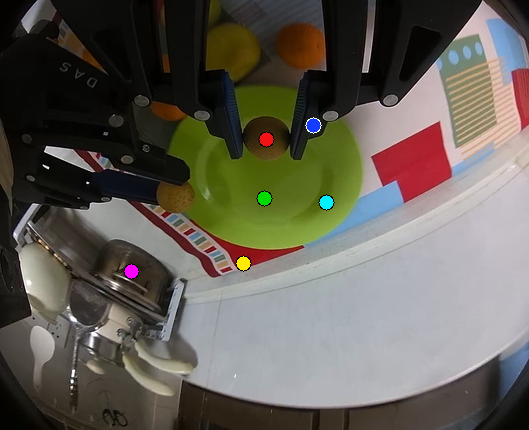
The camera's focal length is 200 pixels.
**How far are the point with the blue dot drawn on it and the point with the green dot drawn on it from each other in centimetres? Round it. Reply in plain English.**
About 17 cm apart.

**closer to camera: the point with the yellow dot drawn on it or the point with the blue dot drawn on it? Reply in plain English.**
Going with the point with the blue dot drawn on it.

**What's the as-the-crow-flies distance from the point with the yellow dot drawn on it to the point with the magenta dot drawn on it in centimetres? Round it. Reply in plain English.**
Just about 24 cm.

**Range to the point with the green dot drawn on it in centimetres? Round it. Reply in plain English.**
Somewhere near 25 cm.

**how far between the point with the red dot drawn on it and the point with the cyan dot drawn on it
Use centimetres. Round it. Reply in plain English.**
approx 15 cm

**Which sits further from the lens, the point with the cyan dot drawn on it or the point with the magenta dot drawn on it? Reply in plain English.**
I'd go with the point with the magenta dot drawn on it.

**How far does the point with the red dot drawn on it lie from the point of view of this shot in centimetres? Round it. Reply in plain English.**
Estimated at 11 cm.

